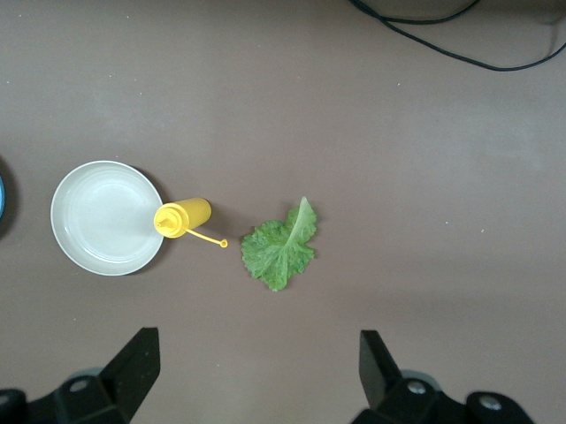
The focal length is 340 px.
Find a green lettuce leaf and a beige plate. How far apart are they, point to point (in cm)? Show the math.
Green lettuce leaf: at (282, 246), depth ~ 58.7 cm
Beige plate: at (107, 217), depth ~ 59.8 cm
Offset across the image ~ 31.2 cm
Depth offset = 59.8 - 58.7 = 1.1 cm
Straight-line distance = sqrt(offset across the image**2 + depth offset**2) = sqrt(31.2**2 + 1.1**2) = 31.2 cm
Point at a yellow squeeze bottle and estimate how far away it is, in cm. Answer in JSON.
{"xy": [182, 217], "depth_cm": 45.4}
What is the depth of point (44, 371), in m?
0.642
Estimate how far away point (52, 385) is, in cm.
64.5
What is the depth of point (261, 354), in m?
0.630
